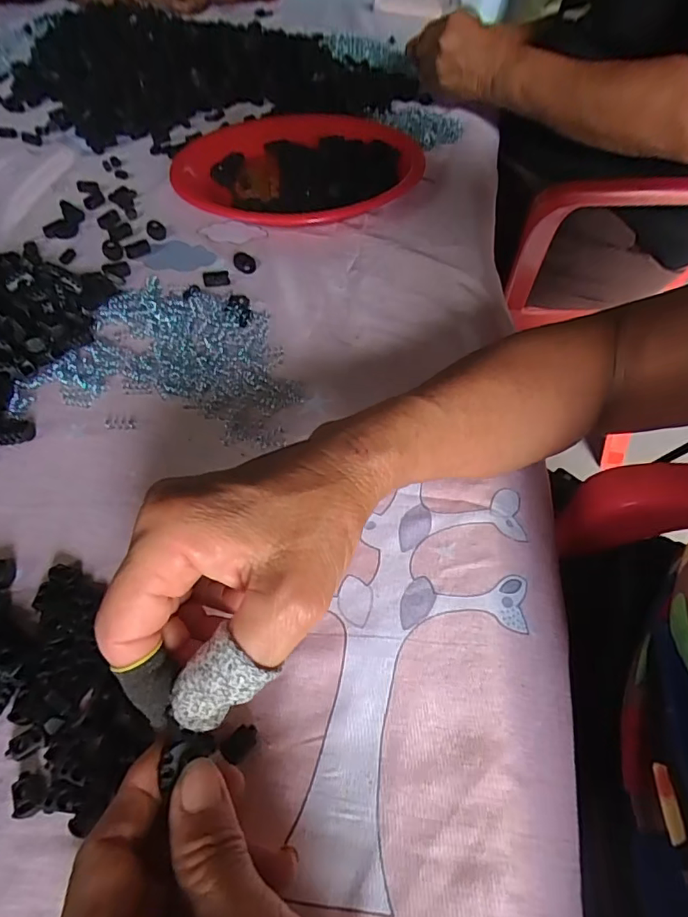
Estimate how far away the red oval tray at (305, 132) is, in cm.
55.0
